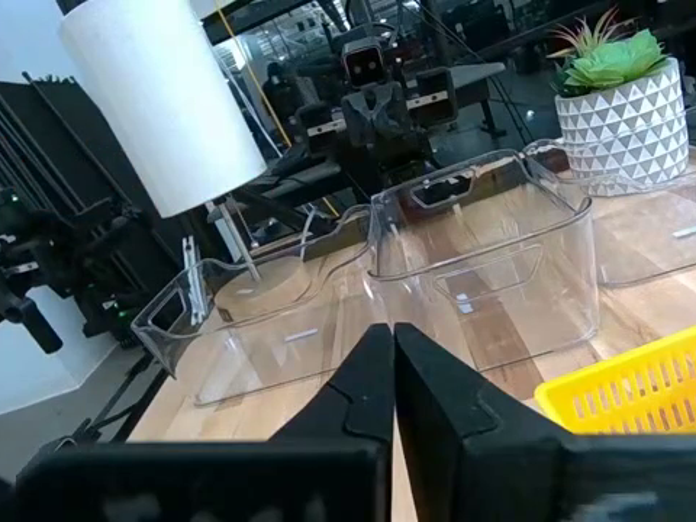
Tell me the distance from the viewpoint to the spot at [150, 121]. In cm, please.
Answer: 55.7 cm, roughly.
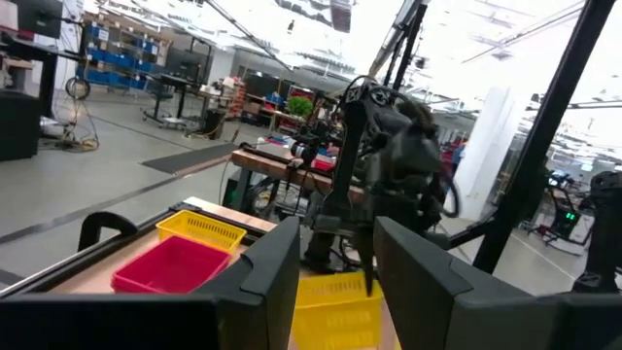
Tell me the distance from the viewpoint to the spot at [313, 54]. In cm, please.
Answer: 512.3 cm, roughly.
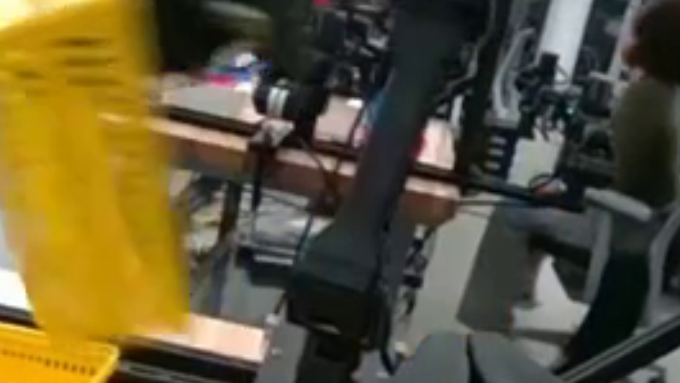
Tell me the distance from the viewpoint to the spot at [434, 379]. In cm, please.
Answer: 8.7 cm, roughly.
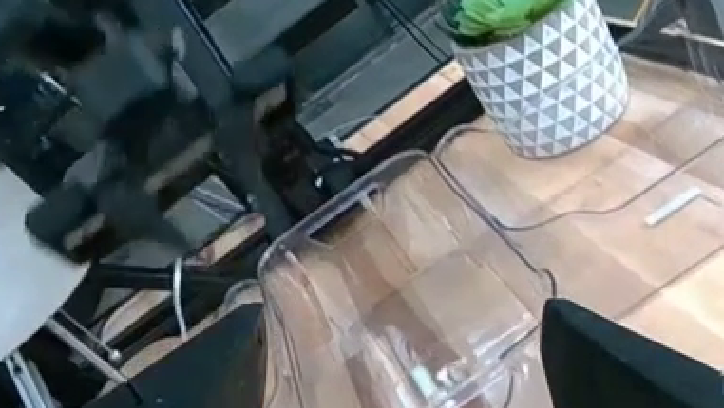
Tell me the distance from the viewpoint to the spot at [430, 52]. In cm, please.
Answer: 343.8 cm, roughly.
